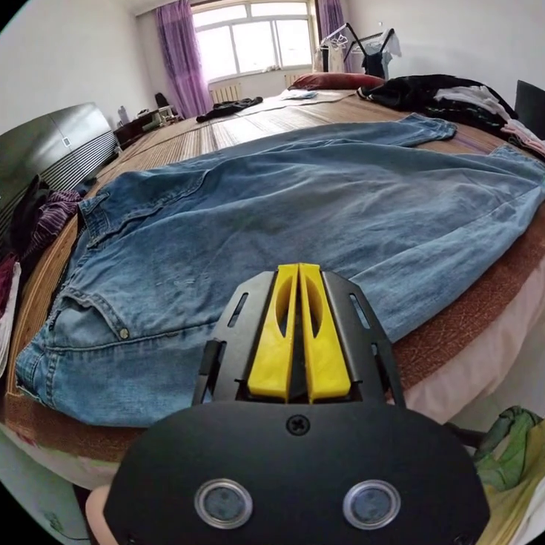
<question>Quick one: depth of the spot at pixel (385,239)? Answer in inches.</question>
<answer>about 7.9 in</answer>
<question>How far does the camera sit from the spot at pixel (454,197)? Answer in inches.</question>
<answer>about 9.0 in</answer>
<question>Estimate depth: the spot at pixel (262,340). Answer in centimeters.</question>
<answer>about 8.1 cm</answer>
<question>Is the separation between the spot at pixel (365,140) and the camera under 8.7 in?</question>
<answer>no</answer>
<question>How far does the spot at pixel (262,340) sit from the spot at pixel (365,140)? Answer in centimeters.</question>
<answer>about 50.4 cm</answer>
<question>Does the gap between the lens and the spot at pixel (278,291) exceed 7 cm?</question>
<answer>yes</answer>
